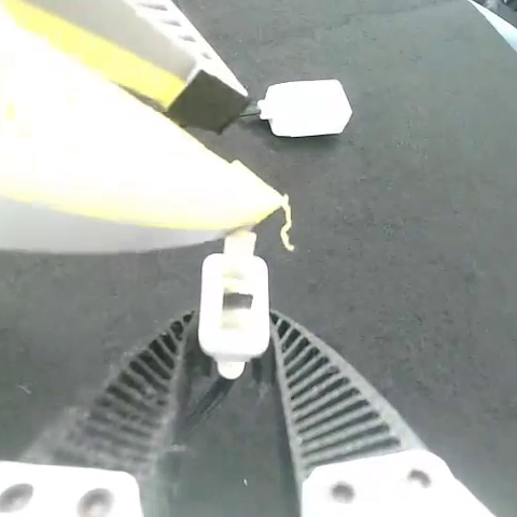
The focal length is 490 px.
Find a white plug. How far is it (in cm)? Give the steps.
Pixel: (298, 108)
Endpoints: (261, 110), (349, 106)
Size in the image = √((349 − 261)² + (110 − 106)²) = 88 px
Real size ≈ 5.4 cm
Depth = focal length × real size / size in the image = 490 × 5.4 / 88 = 30.1 cm
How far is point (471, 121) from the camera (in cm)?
35.7
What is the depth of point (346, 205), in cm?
29.2
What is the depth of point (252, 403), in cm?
22.6
